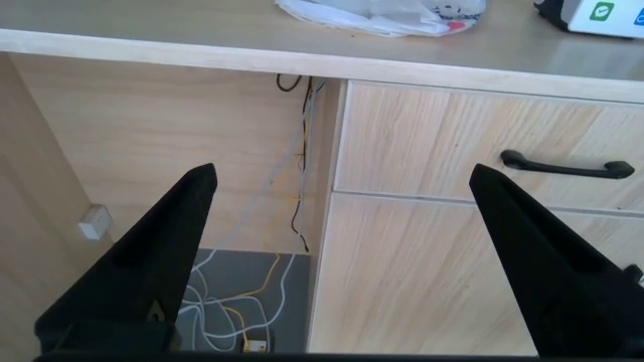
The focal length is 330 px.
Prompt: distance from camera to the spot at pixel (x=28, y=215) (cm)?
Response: 86.8 centimetres

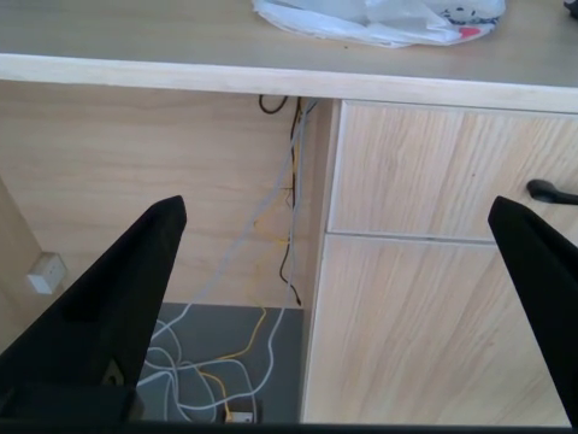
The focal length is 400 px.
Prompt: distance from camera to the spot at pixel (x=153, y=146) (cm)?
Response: 89.8 centimetres

